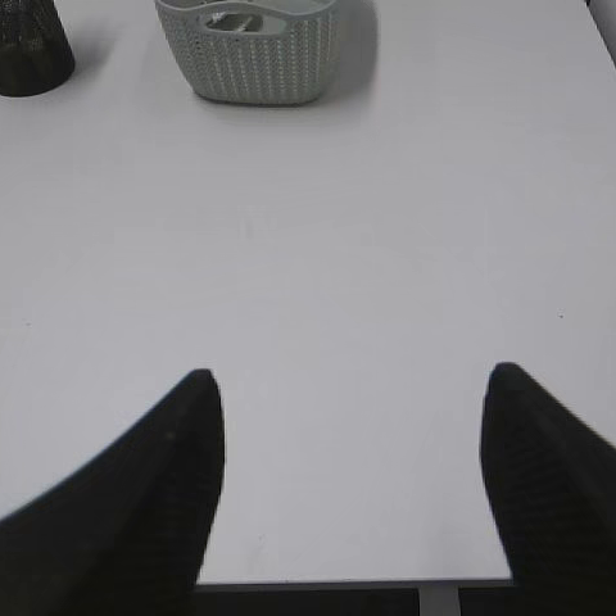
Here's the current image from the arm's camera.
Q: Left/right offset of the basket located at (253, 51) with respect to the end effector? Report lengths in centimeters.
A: left 7
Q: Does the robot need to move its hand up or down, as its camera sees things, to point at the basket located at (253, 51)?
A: up
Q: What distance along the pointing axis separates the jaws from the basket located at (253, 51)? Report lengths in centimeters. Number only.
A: 41
